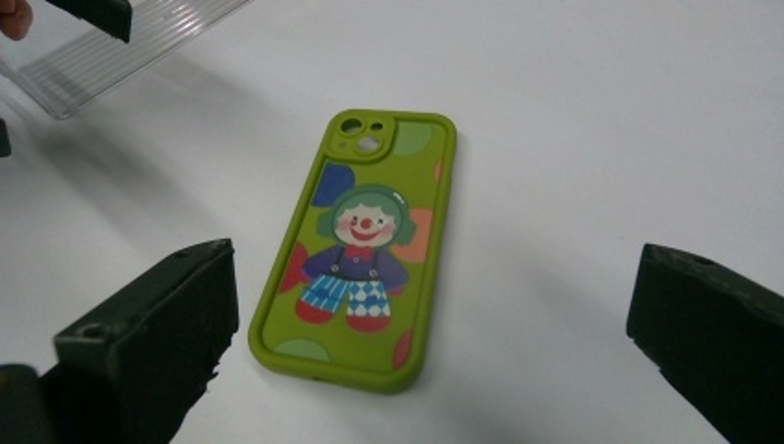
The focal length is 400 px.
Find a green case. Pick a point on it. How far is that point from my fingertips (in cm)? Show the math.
Where the fingertips would meet: pixel (423, 245), depth ≈ 11.2 cm
Green case: pixel (341, 319), depth ≈ 17.1 cm
Forward = object depth - fingertip depth = 17.1 - 11.2 = 5.9 cm
Right of the fingertips ≈ -3.0 cm
Down from the fingertips ≈ 3.5 cm
Distance = √(forward² + right² + down²) = √(5.9² + (-3.0)² + 3.5²) = 7.5 cm
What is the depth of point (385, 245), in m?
0.188
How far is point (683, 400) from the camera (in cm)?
14.7
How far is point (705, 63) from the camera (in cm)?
24.4
